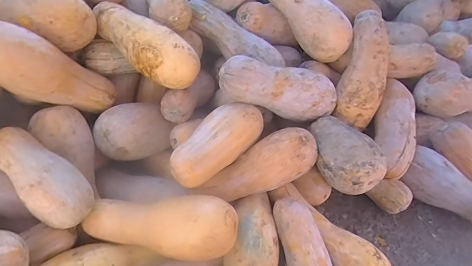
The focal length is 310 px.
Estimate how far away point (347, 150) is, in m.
0.825
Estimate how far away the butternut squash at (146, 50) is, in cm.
85.4
